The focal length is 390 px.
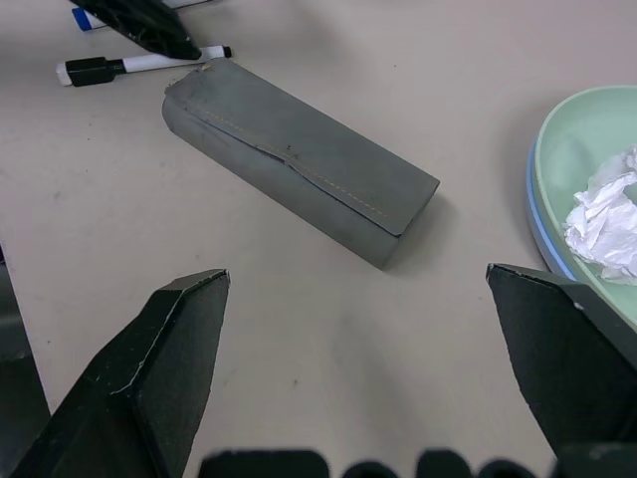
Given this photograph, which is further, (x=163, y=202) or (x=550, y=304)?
(x=163, y=202)

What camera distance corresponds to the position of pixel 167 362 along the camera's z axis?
2.51 inches

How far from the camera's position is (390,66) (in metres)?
0.223

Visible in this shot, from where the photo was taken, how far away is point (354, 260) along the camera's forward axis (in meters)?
0.165

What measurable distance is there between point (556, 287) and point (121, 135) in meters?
0.177

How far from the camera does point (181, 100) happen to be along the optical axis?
164 millimetres

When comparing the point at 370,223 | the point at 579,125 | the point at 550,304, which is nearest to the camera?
the point at 550,304

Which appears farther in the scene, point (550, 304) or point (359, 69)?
point (359, 69)

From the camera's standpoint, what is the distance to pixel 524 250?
0.571ft

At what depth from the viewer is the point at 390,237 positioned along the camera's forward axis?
145 millimetres

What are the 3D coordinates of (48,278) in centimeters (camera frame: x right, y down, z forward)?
(-9.9, 1.5, 14.4)

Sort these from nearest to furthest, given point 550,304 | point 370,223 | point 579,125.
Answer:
point 550,304 → point 370,223 → point 579,125

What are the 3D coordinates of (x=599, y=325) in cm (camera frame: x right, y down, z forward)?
(4.6, 1.4, 6.3)

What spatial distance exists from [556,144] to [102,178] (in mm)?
214

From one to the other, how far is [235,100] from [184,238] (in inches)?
2.47

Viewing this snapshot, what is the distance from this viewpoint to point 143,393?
5.7cm

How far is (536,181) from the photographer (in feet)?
0.524

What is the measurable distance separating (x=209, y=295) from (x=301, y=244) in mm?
84

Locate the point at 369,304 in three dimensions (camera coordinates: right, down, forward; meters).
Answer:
(0.022, 0.026, 0.155)

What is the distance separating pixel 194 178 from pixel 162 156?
1.9 cm

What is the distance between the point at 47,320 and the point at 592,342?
15.8cm

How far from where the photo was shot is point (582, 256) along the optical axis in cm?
14.2

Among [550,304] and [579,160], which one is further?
[579,160]
